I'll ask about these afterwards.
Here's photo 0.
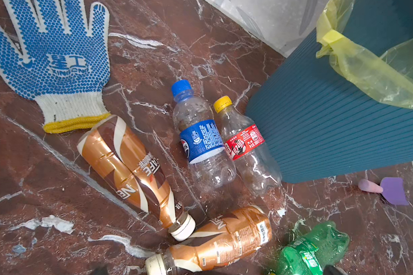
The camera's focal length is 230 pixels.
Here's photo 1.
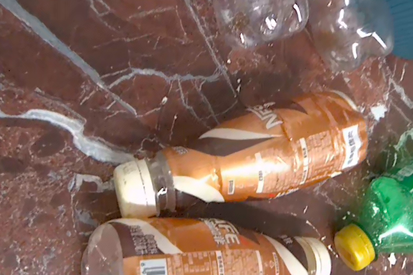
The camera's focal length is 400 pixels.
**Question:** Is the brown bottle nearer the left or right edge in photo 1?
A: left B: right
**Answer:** B: right

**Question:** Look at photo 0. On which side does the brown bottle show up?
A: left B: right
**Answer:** A: left

